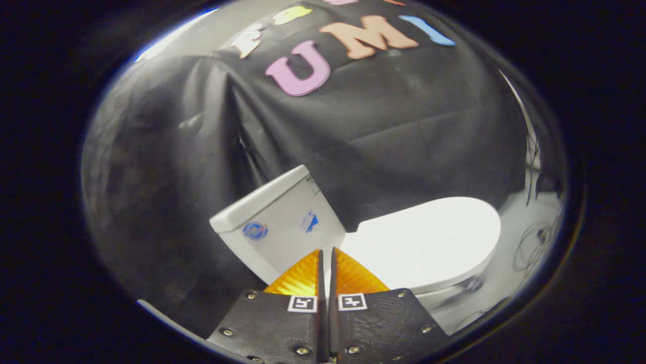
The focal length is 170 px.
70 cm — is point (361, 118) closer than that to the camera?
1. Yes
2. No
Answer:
1.
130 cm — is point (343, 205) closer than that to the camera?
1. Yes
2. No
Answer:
1.
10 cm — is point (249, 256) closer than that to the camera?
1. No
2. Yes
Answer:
1.
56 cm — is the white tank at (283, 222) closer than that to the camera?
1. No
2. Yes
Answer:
2.
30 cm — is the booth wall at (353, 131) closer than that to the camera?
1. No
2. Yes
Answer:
1.
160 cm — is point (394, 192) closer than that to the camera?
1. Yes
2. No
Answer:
1.
